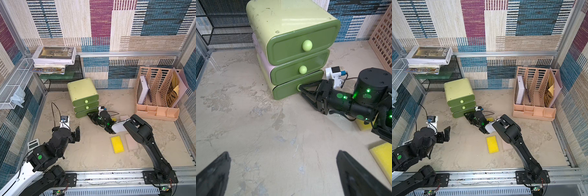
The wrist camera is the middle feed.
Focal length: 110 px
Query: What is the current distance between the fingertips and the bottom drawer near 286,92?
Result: 29.3cm.
